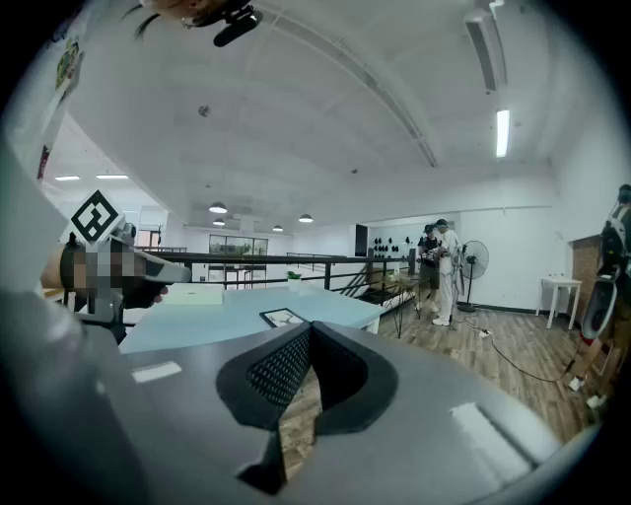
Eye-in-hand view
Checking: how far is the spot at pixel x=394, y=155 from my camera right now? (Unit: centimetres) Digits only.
306.5
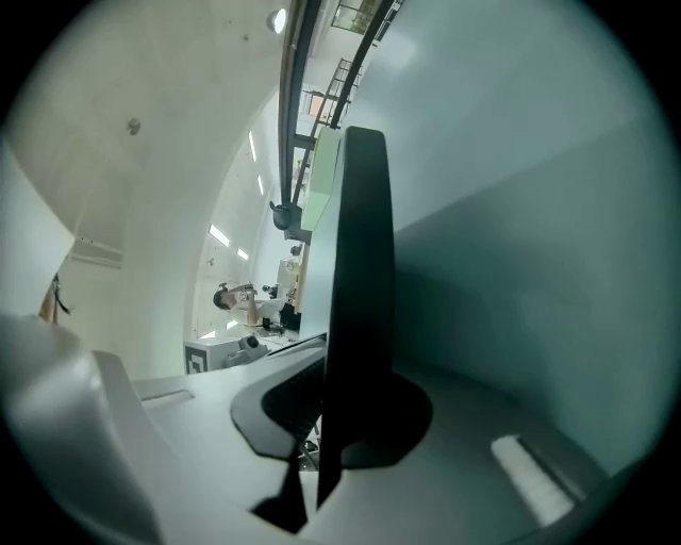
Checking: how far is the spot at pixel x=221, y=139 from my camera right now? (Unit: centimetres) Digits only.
175.2
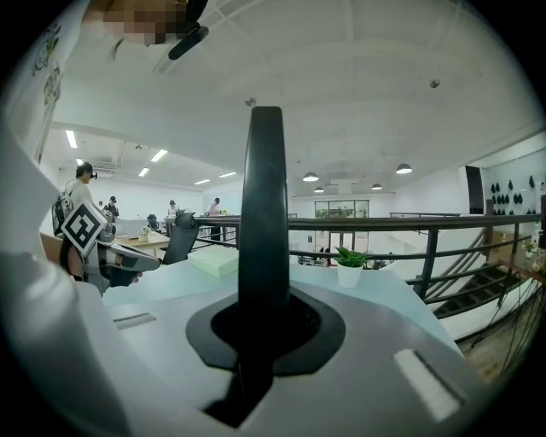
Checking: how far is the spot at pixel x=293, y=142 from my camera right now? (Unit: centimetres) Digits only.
357.5
